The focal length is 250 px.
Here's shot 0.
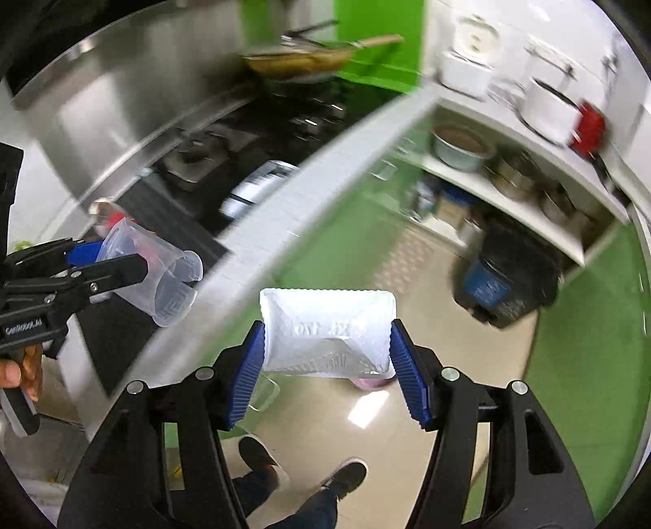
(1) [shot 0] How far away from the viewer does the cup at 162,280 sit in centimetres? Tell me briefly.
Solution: Estimated at 14.0 cm.
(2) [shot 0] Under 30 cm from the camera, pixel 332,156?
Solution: nope
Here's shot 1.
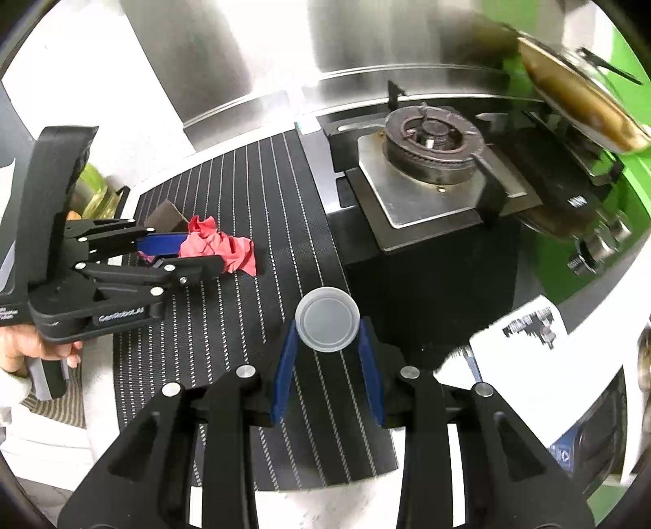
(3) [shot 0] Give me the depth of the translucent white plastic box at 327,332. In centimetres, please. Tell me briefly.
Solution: Estimated at 10.4 cm.
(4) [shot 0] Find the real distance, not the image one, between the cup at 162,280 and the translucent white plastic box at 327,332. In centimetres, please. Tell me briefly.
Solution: About 11.5 cm.
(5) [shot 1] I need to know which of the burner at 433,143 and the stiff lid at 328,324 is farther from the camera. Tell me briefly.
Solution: Farther: the burner
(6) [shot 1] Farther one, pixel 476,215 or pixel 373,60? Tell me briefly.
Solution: Pixel 373,60, by depth.
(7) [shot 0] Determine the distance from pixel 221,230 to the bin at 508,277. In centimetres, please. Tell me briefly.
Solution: The distance is about 91.0 cm.
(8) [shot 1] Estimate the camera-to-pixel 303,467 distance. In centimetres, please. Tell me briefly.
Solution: Close to 15.0 cm.
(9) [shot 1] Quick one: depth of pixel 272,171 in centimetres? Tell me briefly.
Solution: Roughly 30.4 cm from the viewpoint.
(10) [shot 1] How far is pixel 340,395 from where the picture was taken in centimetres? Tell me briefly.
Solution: 17.5 cm, roughly.
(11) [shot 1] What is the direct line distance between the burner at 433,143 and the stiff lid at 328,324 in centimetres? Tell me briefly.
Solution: Roughly 22.8 cm in a straight line.
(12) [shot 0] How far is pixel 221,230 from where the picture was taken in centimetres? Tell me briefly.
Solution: It's roughly 35.5 cm from the lens.
